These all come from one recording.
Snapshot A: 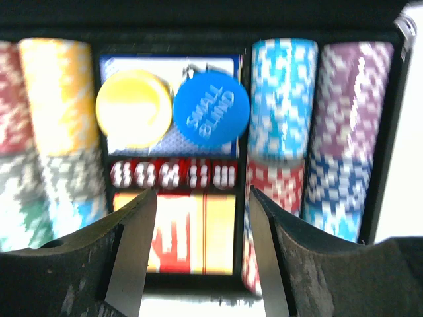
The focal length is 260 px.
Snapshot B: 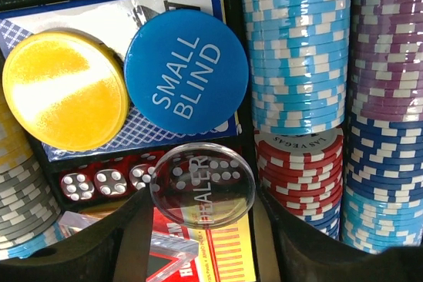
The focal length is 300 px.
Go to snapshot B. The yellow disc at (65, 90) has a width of 5.0 cm.
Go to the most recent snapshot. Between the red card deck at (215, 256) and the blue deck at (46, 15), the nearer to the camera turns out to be the blue deck.
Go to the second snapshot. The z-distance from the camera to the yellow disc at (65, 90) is 12.2 cm.
